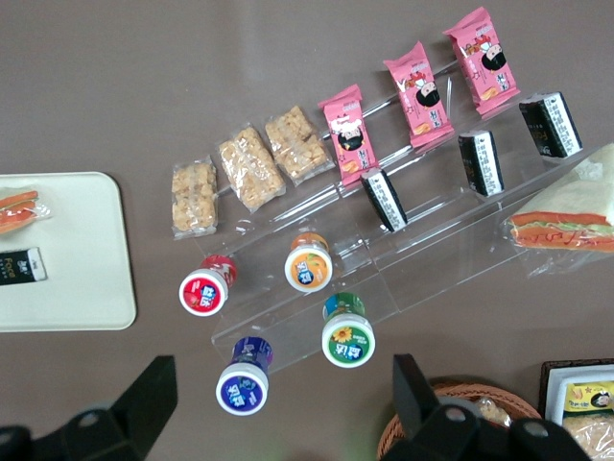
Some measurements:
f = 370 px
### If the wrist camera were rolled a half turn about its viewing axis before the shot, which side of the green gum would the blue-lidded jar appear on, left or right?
right

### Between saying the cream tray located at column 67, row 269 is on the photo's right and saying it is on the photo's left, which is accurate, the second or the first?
the second

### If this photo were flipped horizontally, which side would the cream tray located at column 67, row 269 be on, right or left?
right

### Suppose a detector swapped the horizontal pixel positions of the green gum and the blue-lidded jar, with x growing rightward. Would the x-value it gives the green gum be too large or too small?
too small

